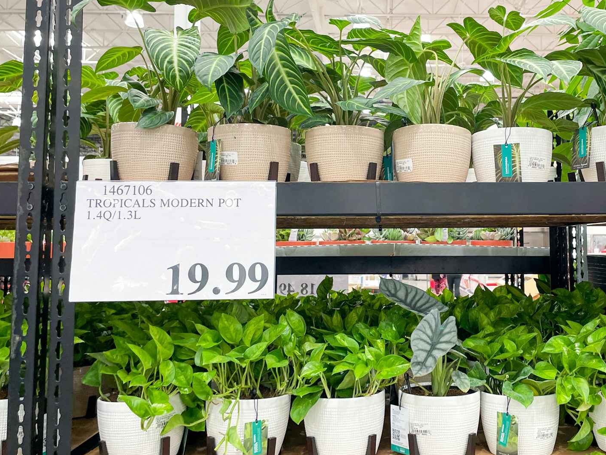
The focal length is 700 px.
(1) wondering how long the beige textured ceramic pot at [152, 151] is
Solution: ~12.9 cm
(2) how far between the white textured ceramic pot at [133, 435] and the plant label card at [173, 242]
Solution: ~28.3 cm
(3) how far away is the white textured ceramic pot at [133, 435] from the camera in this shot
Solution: ~101.2 cm
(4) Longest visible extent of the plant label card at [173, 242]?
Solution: ~30.0 cm
